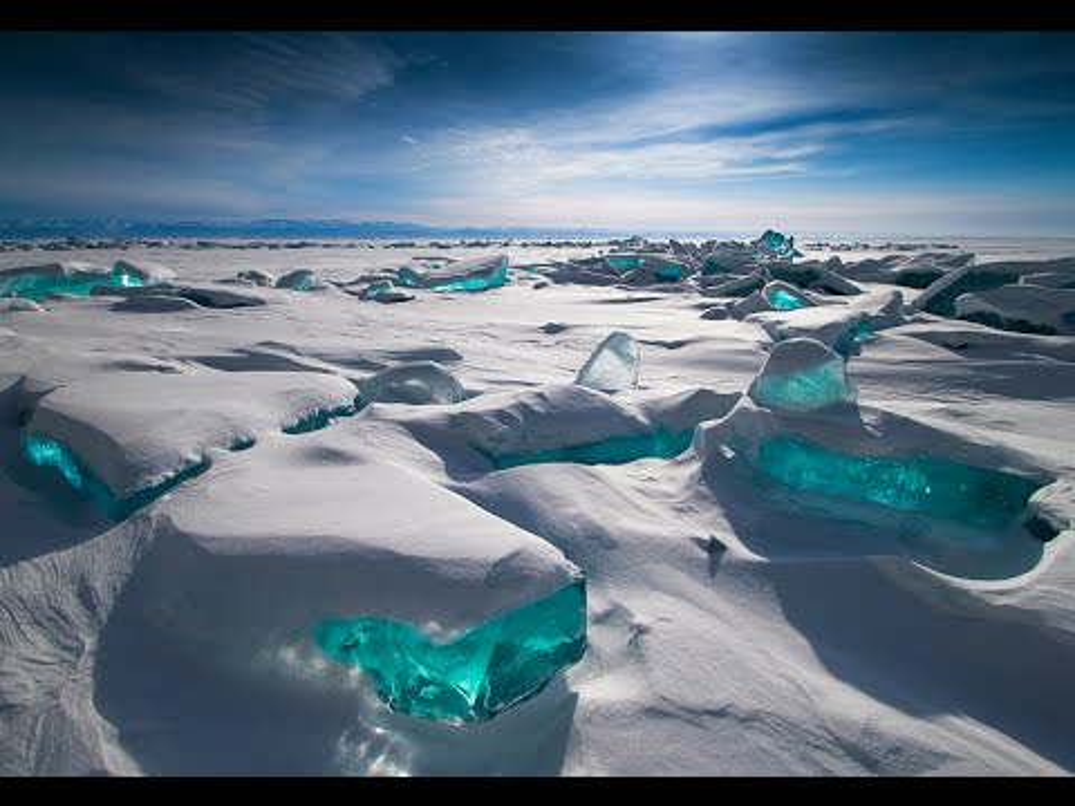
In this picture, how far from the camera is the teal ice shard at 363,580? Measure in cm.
Approx. 154 cm.
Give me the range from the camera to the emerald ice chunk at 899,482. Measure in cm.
Approx. 233 cm.
